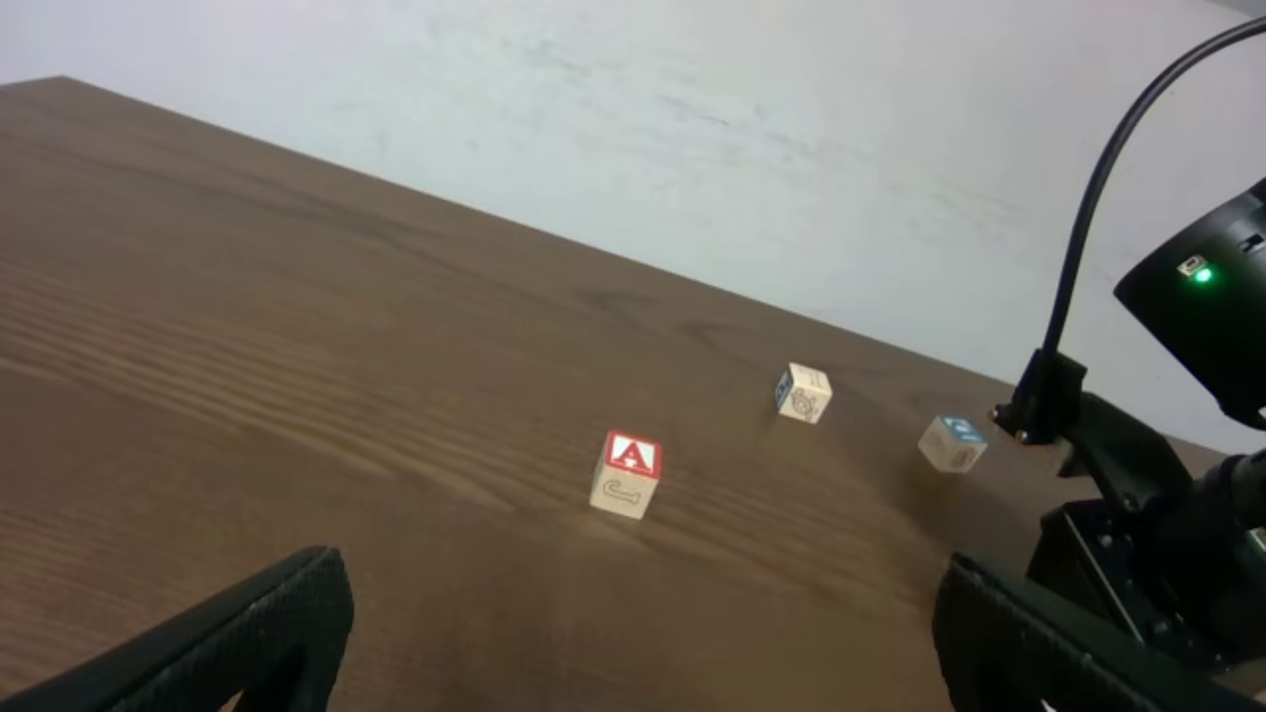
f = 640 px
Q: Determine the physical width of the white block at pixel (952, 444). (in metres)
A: The white block at pixel (952, 444): about 0.041 metres.
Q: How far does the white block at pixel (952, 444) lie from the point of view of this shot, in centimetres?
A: 46.4 centimetres or so.
